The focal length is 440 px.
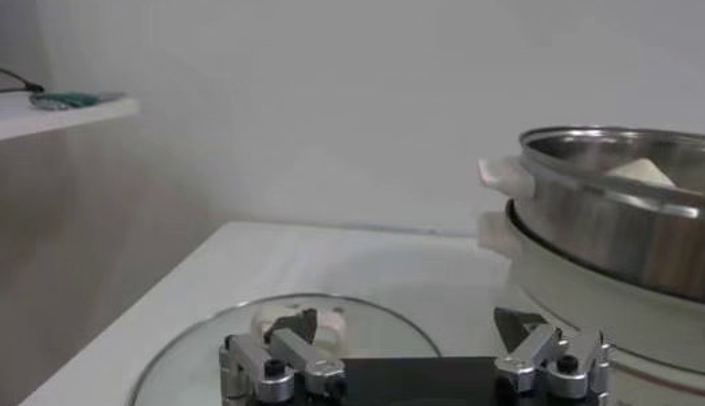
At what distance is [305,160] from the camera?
29.47 inches

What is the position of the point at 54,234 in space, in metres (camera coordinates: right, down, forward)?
(-0.561, 0.060, 0.868)

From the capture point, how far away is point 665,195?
26.6cm

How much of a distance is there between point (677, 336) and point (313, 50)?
0.592m

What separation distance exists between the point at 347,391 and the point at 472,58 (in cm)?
60.3

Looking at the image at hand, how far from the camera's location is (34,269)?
0.898 metres

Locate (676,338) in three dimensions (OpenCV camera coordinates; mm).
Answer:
(224, 93, 285)

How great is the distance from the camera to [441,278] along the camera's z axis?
0.603 m

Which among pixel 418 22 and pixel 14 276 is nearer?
pixel 418 22

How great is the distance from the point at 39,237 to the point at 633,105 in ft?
3.499

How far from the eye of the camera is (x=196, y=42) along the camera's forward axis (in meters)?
0.714

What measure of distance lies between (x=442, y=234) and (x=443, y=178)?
0.100 metres

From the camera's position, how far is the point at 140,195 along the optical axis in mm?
817

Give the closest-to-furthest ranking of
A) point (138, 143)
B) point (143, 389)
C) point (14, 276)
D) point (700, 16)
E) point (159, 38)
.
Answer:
point (143, 389), point (700, 16), point (159, 38), point (138, 143), point (14, 276)

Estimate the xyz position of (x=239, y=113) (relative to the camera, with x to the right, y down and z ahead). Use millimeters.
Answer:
(-183, -146, 740)

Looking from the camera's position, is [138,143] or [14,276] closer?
[138,143]

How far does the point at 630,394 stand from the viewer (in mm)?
309

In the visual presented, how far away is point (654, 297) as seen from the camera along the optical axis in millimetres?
280

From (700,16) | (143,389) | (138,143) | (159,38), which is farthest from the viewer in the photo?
(138,143)

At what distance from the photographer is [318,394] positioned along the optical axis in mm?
152

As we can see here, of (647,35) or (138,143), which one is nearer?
(647,35)

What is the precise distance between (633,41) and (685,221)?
47.3 cm

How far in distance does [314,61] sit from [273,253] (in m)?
0.302
